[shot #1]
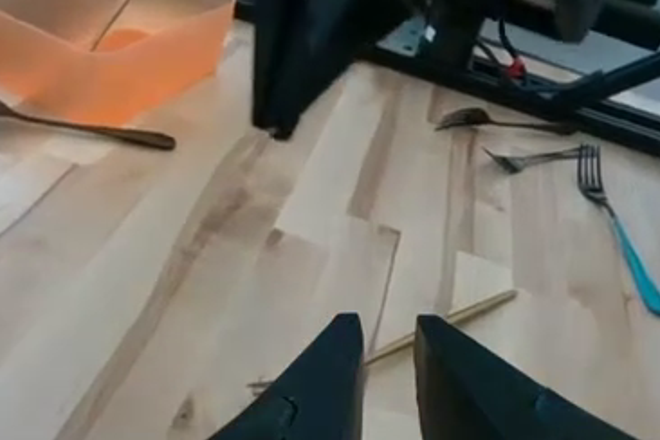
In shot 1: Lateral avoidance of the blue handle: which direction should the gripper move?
Left
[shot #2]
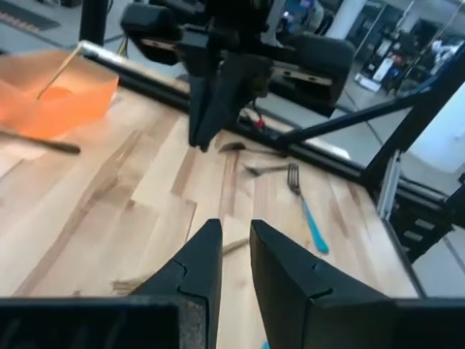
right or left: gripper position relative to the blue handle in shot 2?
Left
